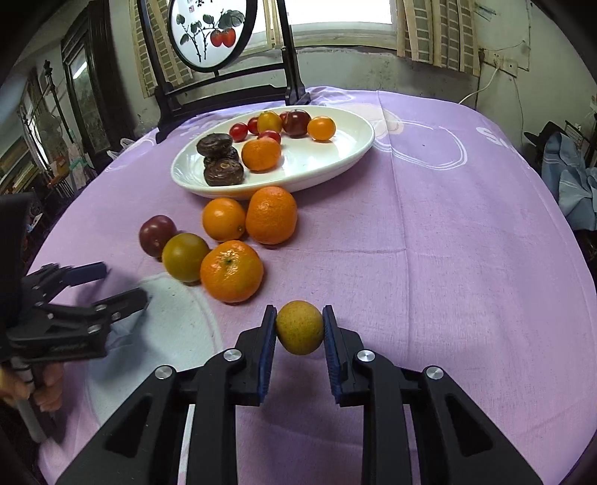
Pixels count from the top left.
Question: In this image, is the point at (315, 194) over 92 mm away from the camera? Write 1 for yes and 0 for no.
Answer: 1

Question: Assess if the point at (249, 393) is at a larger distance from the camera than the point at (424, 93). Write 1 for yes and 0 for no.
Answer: 0

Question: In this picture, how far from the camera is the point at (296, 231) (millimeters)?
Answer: 190 mm.

